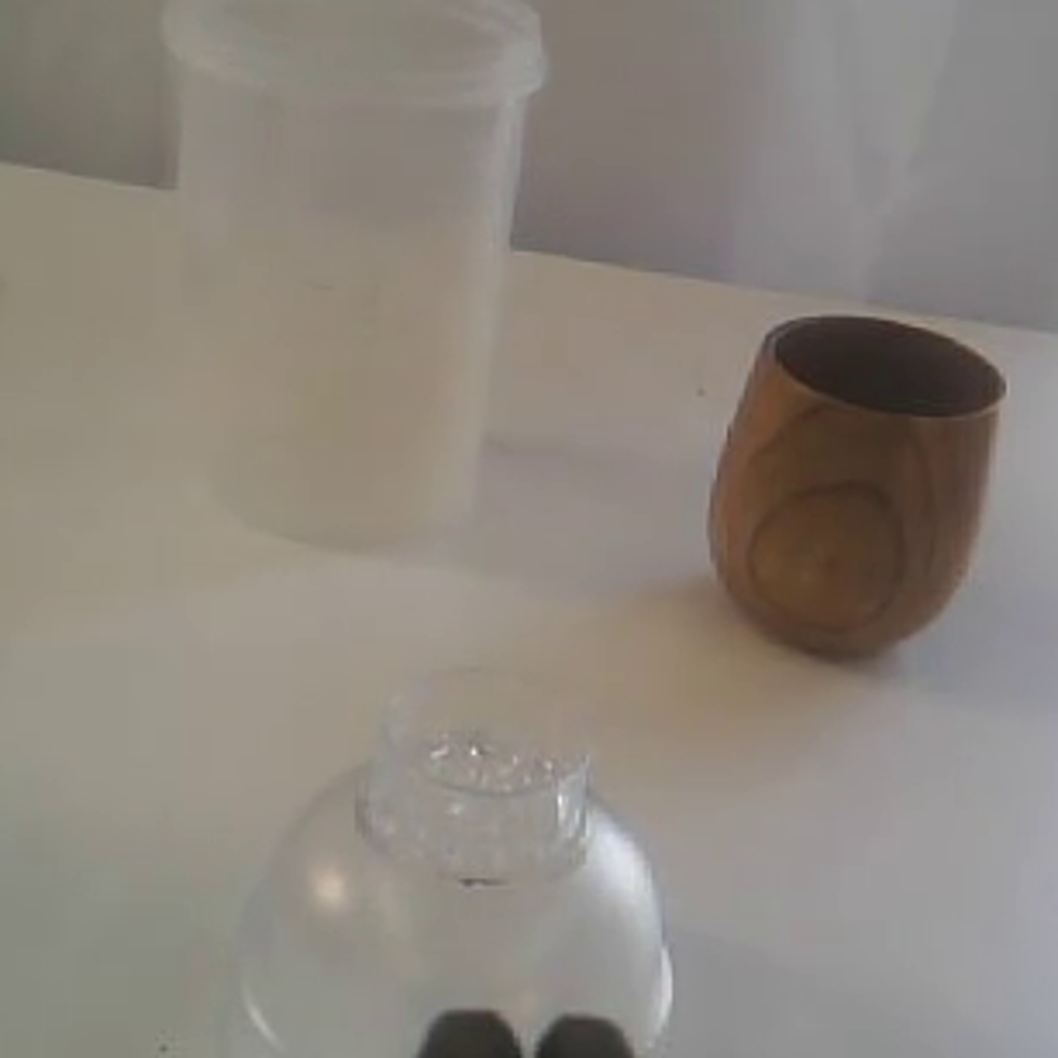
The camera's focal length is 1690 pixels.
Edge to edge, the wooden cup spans 7.0 centimeters.
